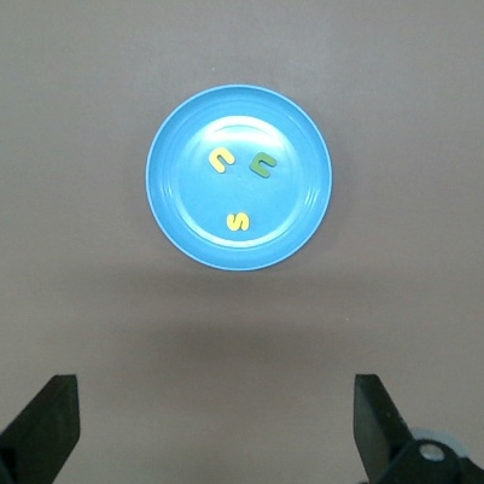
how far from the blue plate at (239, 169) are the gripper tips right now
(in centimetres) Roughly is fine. Around 36 cm, I'd say.
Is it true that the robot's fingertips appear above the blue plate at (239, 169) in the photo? No.
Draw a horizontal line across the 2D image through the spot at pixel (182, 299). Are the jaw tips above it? No.
